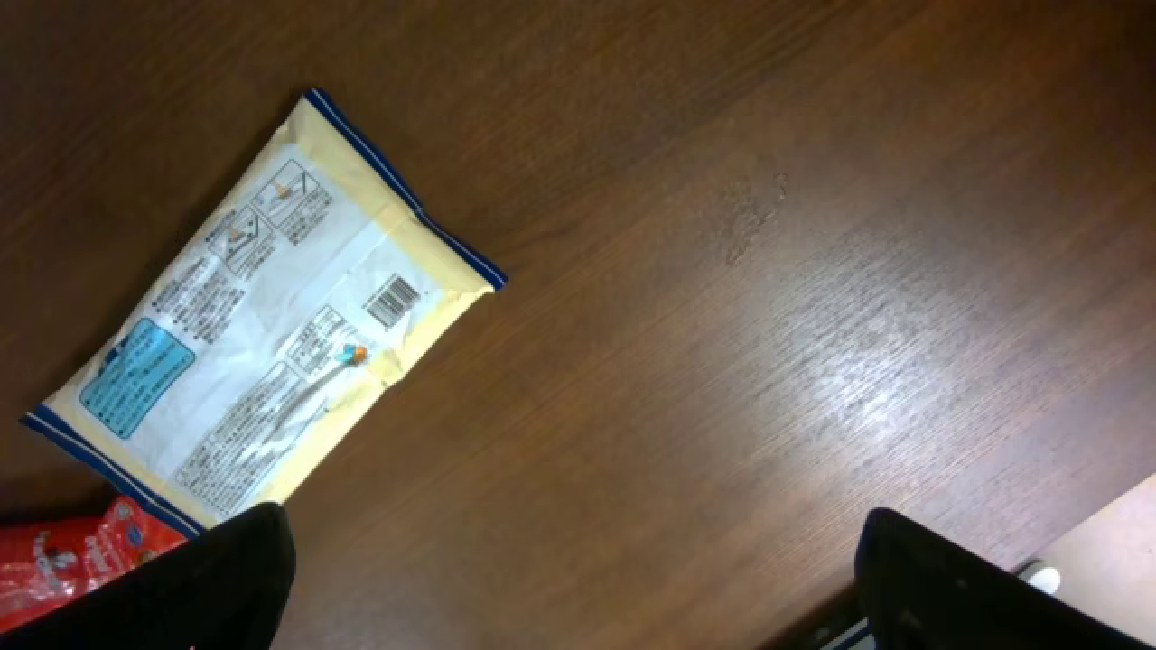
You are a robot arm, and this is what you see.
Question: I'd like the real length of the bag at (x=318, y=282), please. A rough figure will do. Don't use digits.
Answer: twenty-two centimetres

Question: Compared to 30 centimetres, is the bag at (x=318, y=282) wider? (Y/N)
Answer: N

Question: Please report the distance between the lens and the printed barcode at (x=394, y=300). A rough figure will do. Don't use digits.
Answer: thirty centimetres

